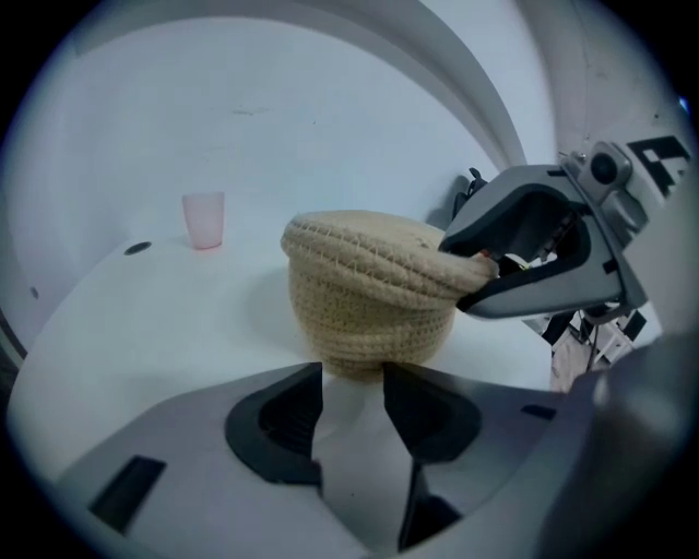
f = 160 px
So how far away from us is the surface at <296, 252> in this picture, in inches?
The camera is 3.6 in from the surface at <296, 252>.
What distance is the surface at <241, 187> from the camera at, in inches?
Close to 12.9 in.
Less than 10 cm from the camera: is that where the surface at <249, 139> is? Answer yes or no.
No.
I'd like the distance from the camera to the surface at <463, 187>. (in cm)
Approximately 69.4 cm.
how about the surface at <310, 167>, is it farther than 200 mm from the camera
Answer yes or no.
Yes.
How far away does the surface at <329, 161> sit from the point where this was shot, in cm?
Estimated at 39.1 cm.
